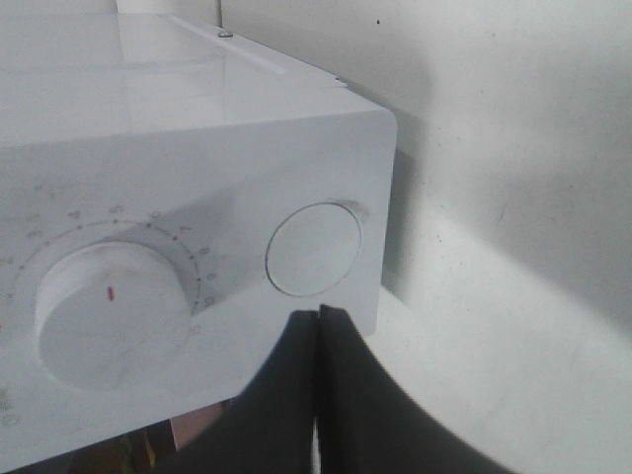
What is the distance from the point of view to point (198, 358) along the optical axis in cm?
16.8

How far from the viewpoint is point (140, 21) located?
337mm

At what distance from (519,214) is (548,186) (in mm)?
13

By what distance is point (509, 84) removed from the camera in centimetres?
13.9

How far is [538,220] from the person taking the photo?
137 millimetres

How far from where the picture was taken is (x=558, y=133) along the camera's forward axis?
12.7cm

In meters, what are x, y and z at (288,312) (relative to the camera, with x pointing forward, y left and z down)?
(0.177, 0.010, 0.034)

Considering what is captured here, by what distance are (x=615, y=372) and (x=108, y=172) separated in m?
0.138

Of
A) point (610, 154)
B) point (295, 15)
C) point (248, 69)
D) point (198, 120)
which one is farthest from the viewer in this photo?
point (295, 15)

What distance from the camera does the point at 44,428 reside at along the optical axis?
0.502 ft

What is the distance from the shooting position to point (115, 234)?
0.135 metres

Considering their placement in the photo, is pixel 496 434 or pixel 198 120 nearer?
pixel 198 120

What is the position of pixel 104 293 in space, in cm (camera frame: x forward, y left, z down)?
(12.5, 5.3, 1.9)

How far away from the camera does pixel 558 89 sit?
0.125 meters

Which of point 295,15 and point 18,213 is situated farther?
point 295,15

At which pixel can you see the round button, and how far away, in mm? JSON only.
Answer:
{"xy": [314, 248], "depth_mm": 169}

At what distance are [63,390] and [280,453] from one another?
0.115m

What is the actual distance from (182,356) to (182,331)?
2.8cm
